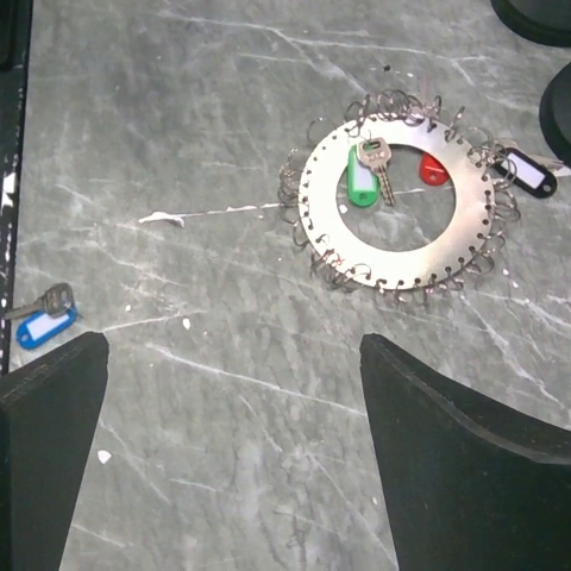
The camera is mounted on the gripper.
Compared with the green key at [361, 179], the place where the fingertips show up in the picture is lower.
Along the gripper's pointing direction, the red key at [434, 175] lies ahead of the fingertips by 9 inches.
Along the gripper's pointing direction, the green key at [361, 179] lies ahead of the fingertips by 9 inches.
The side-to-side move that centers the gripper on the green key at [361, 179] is 3 inches to the right.
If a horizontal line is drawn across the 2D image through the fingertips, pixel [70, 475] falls below it.
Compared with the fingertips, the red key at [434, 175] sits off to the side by 6 inches to the right.
